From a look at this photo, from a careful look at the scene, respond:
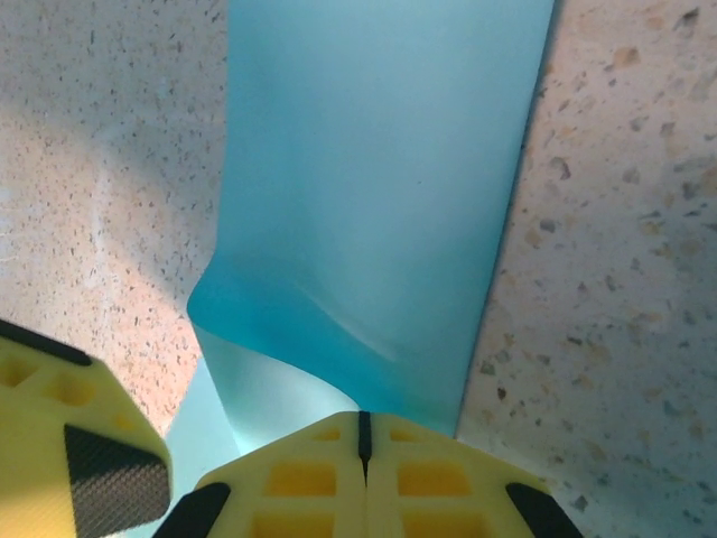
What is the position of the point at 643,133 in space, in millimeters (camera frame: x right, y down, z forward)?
(46, -23, 71)

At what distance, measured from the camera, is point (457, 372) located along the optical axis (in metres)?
0.10

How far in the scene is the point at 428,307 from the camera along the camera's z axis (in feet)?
0.33

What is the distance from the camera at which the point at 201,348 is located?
15.7 cm

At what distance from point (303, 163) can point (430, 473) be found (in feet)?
0.27

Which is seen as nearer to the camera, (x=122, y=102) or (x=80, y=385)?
(x=80, y=385)

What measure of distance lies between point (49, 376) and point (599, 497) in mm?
118

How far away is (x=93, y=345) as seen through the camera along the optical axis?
0.22m

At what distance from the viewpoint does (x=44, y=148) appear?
239 mm

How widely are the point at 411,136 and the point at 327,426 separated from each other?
2.51 inches

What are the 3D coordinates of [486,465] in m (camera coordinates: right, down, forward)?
(0.019, 0.030, 0.067)

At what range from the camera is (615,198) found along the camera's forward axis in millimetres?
74

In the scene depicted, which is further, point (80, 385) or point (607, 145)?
point (80, 385)

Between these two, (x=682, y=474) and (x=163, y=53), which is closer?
(x=682, y=474)

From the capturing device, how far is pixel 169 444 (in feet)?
0.60

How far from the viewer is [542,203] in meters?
0.08

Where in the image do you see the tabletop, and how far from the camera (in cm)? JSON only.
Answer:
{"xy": [627, 280], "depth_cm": 7.5}

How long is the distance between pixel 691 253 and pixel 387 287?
59mm
